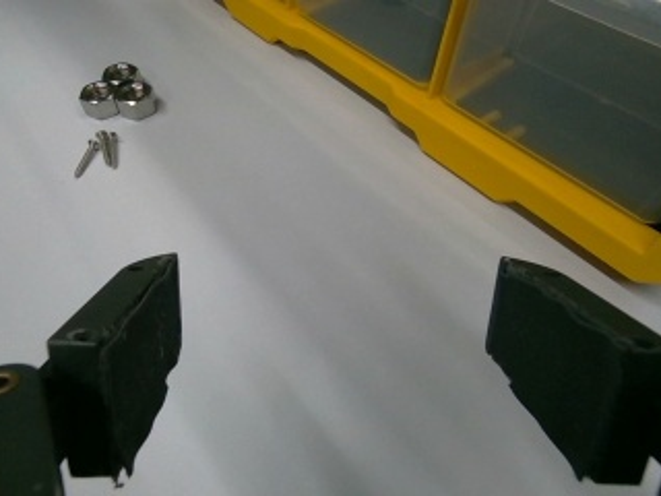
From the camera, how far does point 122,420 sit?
0.065 meters

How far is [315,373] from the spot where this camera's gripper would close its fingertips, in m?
0.074

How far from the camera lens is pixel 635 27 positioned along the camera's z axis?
0.501 feet

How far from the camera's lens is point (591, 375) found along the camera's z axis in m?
0.074

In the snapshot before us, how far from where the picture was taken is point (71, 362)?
6.0cm

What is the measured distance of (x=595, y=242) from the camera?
0.667 ft

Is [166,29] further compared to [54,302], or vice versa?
[166,29]

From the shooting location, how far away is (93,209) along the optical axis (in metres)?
0.217

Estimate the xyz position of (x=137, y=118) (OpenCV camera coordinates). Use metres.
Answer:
(-0.114, -0.076, 0.255)

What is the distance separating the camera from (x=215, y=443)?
0.156 m

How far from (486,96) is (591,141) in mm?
51

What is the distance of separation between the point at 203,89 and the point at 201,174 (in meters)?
0.076

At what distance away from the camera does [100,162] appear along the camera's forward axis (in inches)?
9.32

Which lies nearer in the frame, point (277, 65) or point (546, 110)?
point (546, 110)

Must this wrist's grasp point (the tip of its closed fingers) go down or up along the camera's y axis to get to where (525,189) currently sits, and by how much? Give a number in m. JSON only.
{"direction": "up", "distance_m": 0.034}

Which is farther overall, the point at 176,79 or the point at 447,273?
the point at 176,79

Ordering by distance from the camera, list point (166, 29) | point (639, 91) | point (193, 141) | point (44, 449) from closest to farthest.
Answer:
point (44, 449) → point (639, 91) → point (193, 141) → point (166, 29)

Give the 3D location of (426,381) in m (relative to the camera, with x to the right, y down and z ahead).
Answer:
(0.036, 0.051, 0.174)

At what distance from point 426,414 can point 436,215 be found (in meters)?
0.096

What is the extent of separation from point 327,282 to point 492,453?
0.089 m

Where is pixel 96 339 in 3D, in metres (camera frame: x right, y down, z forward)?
(-0.033, 0.013, 0.061)

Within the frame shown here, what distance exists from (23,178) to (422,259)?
0.211 metres

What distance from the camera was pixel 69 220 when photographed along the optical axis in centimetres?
21.2

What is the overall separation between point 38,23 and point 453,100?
31.2 centimetres

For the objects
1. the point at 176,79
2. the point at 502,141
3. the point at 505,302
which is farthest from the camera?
the point at 176,79

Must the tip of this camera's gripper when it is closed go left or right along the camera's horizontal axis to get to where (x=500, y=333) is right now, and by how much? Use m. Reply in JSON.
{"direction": "right", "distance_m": 0.037}

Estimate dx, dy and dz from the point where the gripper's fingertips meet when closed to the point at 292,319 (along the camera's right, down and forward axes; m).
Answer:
(-0.015, 0.023, 0.074)
